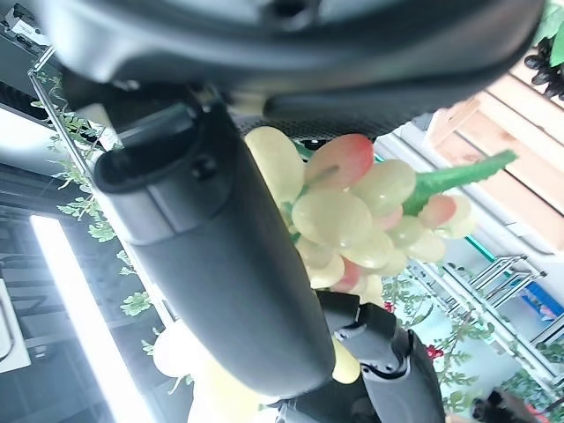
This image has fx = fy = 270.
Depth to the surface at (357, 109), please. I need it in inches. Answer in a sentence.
The camera is separated from the surface at (357, 109) by 2.7 in.
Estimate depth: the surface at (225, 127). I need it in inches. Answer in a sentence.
The surface at (225, 127) appears at a camera distance of 2.5 in.
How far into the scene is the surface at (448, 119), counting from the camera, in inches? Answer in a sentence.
The distance between the lens and the surface at (448, 119) is 22.2 in.
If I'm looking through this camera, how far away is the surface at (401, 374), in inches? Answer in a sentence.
The surface at (401, 374) is at a depth of 6.5 in.
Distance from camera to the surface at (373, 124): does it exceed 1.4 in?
yes
